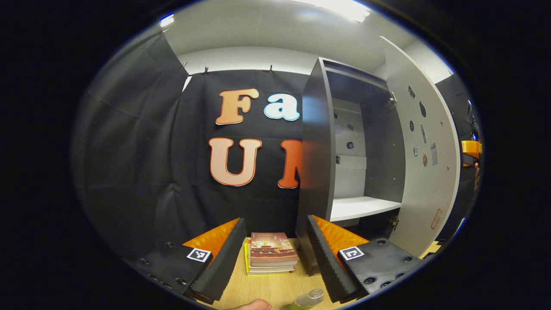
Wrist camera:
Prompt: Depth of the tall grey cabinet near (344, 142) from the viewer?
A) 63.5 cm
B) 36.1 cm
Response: A

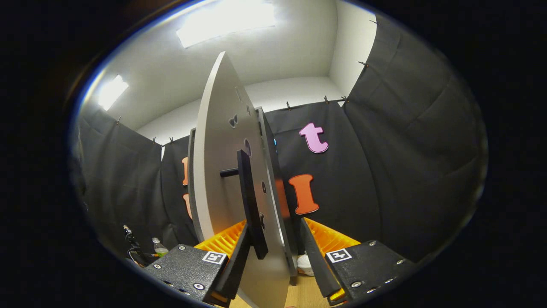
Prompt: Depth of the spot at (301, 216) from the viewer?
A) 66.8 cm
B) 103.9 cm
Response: A

